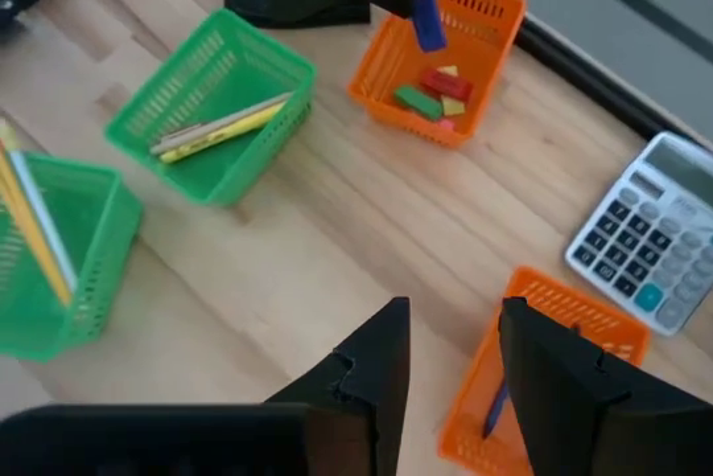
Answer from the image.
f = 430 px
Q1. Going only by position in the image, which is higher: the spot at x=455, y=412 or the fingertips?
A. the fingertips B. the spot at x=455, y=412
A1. A.

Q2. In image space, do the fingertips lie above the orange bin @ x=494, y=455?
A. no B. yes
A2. B.

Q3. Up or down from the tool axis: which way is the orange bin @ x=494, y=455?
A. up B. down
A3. B.

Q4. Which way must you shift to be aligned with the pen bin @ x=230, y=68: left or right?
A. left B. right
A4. A.

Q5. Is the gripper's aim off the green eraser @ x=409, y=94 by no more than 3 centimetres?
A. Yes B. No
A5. B.

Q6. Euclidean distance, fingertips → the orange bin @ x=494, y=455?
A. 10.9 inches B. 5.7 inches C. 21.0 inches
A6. A.

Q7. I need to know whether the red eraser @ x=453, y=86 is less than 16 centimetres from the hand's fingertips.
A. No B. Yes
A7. A.

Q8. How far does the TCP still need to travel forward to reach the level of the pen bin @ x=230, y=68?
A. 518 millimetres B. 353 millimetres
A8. B.

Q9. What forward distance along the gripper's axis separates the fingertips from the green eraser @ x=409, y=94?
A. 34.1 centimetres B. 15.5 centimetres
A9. A.

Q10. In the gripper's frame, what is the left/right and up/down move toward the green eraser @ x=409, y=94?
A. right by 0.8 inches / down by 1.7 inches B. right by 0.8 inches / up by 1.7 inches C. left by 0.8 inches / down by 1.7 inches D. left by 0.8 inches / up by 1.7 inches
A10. D.

